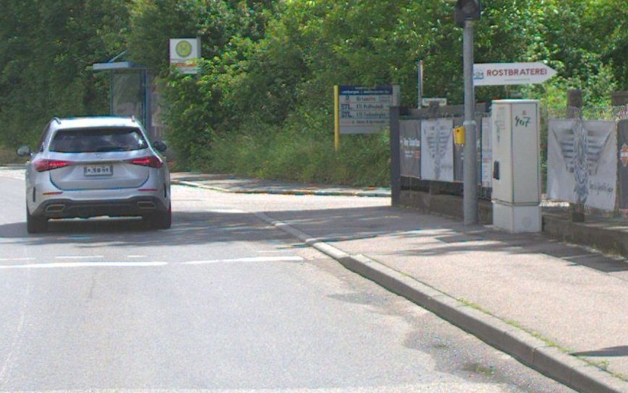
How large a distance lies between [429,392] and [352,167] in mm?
41288

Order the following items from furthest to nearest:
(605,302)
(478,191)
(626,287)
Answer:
1. (478,191)
2. (626,287)
3. (605,302)

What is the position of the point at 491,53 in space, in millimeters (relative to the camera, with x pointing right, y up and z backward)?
(3903, 3104, -55106)

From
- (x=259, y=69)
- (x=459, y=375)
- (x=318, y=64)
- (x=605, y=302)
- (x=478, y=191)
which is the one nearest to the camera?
(x=459, y=375)

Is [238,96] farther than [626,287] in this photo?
Yes

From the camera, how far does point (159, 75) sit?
71965 mm

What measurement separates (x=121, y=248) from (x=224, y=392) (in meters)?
14.3

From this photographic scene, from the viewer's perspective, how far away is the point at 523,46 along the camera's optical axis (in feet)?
184

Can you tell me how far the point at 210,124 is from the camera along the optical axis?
64.4 meters

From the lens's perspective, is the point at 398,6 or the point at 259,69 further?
the point at 259,69

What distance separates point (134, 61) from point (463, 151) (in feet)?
131

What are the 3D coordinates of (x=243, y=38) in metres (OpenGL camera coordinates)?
(-1.84, 4.10, -65.48)

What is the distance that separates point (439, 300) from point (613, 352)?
4463 mm

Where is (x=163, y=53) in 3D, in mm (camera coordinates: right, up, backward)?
(-3962, 3736, -65886)

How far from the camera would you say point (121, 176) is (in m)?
30.0

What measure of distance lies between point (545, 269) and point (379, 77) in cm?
3546

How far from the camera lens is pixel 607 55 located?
56.6m

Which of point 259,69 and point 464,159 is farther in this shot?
point 259,69

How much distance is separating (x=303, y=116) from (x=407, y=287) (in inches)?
1626

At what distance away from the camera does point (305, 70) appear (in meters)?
63.4

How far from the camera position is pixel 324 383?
14089 millimetres

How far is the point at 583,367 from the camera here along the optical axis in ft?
45.1

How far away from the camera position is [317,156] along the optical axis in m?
56.3
